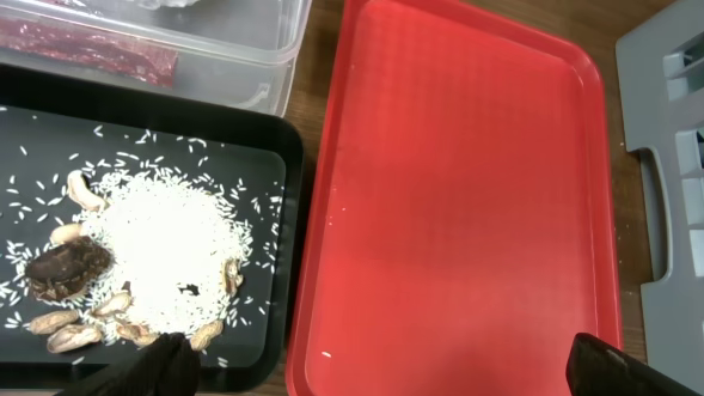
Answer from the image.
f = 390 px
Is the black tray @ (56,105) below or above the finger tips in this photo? above
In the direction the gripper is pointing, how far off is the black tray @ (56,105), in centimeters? around 20.2 centimeters
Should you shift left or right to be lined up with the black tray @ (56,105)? left
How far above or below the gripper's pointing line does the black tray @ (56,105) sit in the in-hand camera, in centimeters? up: 2.4 centimeters
